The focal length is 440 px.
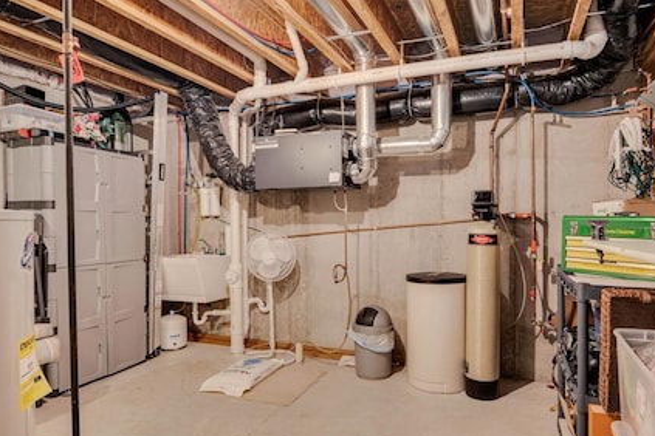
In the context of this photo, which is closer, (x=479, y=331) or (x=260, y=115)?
(x=479, y=331)

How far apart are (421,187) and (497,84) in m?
0.97

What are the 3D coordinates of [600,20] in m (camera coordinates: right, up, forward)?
(1.57, 1.13, 2.51)

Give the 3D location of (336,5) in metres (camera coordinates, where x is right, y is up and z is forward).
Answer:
(0.06, 1.18, 2.50)

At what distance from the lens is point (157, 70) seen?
3544mm

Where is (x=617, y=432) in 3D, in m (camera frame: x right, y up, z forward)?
(0.89, -0.66, 1.27)

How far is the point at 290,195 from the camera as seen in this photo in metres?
4.11

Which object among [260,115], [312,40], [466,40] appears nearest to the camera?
[312,40]

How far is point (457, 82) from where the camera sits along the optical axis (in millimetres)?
3337

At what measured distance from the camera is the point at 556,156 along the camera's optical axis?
3.24 meters

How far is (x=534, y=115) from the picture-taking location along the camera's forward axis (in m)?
3.30

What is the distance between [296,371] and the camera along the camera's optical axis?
3.52 metres

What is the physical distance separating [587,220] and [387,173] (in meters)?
1.97

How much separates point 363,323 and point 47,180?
2.50 m

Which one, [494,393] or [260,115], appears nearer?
[494,393]

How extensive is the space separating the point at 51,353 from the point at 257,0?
2.65 m

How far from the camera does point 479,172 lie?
11.4 ft

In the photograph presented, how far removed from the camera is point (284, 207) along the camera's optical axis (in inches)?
163

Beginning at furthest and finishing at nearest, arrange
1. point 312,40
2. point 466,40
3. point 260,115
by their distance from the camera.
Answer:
point 260,115 → point 466,40 → point 312,40

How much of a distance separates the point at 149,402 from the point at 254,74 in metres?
2.56

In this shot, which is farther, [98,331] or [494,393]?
[98,331]

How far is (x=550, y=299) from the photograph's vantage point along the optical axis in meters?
3.24

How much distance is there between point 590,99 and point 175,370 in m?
3.83
